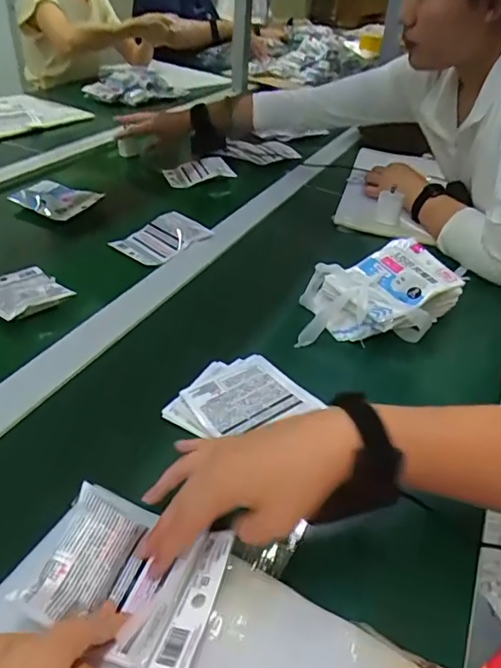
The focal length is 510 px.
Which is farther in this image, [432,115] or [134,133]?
[134,133]

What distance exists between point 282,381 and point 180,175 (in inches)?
24.72

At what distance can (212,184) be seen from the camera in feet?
3.215

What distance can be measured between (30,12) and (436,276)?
1281 mm

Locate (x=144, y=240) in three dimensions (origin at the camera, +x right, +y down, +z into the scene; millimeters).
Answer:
(-160, -141, 775)

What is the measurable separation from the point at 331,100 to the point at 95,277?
1.743ft

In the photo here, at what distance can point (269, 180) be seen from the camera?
1.094 meters

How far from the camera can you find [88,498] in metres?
0.359

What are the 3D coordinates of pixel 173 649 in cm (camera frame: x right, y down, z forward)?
(-4.6, 18.8, 30.5)

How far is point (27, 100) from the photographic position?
1183 mm

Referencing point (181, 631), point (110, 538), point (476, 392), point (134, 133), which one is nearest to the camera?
point (181, 631)

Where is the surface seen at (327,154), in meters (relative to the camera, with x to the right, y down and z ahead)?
(0.192, -0.449, 1.279)

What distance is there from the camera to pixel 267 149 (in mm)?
1092

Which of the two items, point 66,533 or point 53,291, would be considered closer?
point 66,533

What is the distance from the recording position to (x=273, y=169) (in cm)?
106.8

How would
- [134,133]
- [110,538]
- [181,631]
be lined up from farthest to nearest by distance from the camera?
[134,133]
[110,538]
[181,631]

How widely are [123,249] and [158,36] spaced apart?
96.4 centimetres

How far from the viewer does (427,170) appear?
112.5 centimetres

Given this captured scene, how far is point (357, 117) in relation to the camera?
0.961m

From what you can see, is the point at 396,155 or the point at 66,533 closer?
the point at 66,533

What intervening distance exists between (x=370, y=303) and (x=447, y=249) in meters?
0.238

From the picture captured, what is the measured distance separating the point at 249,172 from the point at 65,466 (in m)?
0.700

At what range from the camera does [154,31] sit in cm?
139.2
